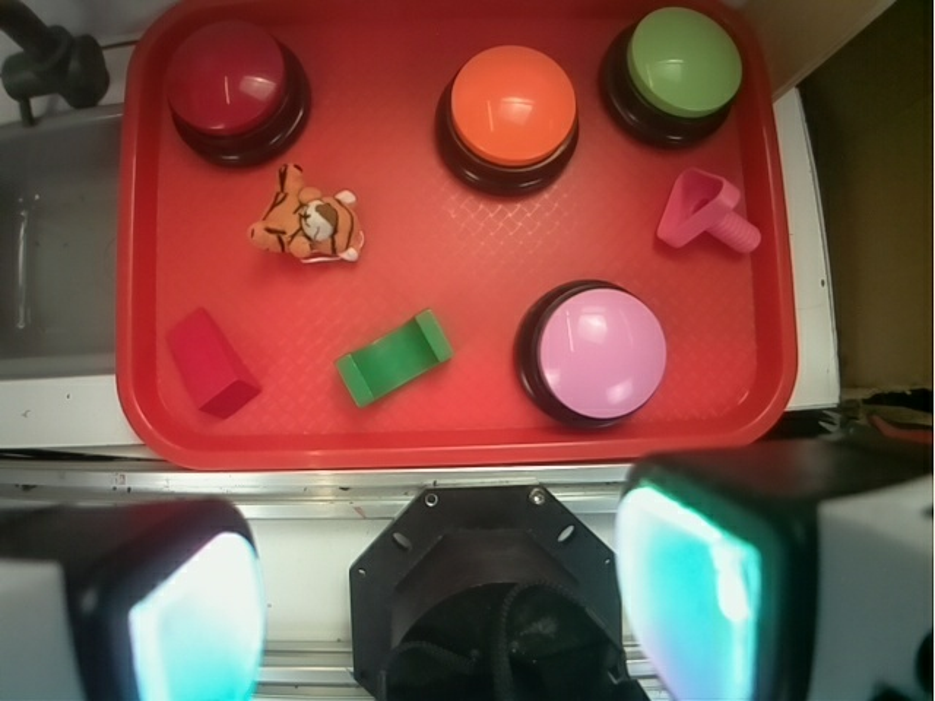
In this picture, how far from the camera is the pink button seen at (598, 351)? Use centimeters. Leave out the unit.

26.6

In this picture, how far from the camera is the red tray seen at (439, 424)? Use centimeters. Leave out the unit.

29.3

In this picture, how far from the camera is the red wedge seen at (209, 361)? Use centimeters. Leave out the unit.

27.4

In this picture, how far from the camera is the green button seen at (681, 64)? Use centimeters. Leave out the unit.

27.7

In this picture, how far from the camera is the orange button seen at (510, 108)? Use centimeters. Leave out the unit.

26.6

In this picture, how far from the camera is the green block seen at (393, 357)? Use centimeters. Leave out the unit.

28.2

